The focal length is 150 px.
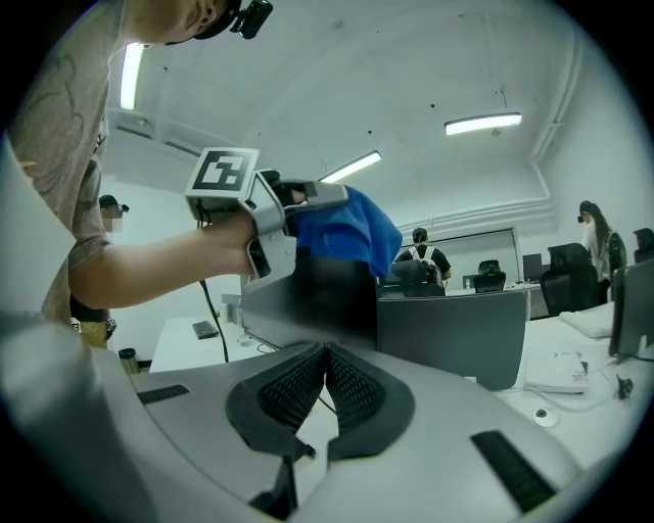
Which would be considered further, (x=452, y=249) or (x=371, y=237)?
(x=452, y=249)

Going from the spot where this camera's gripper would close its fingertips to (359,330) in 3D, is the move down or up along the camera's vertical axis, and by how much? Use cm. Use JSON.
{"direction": "down", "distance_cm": 7.1}

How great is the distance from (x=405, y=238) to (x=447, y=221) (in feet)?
3.250

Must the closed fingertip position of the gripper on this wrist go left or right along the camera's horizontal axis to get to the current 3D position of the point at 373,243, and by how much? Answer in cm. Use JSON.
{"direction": "right", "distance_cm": 7.2}

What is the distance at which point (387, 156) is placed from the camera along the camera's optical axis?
8.084ft

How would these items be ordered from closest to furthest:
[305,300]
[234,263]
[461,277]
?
[234,263] → [305,300] → [461,277]

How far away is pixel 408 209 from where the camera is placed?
114.02 inches

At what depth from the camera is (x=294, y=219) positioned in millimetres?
195

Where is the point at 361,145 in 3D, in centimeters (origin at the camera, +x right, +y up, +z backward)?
(59.2, 208.9, -229.9)

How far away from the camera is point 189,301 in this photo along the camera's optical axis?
1684 millimetres

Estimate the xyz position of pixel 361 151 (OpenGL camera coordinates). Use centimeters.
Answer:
(61.6, 206.2, -243.5)

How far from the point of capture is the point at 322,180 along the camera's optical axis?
248.1cm

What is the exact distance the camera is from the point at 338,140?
7.268 ft

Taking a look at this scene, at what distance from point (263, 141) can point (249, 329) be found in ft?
9.598

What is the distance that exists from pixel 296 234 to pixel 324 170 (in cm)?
331.2

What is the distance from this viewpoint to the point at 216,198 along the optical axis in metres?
0.126

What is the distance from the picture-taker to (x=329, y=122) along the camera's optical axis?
186.8cm

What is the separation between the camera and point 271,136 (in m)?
2.038

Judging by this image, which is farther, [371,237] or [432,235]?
[432,235]

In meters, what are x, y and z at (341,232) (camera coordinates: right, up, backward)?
(0.018, 0.040, -0.194)

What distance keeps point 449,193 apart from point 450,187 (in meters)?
0.200

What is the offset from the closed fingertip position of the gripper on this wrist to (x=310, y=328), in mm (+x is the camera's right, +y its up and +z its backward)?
(-34, -100, -242)

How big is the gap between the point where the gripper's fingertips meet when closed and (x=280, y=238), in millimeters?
106

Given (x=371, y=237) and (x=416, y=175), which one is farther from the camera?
(x=416, y=175)

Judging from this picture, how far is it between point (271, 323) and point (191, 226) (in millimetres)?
2382

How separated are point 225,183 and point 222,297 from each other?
1658 mm

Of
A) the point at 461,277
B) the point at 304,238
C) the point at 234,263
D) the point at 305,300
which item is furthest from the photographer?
the point at 461,277
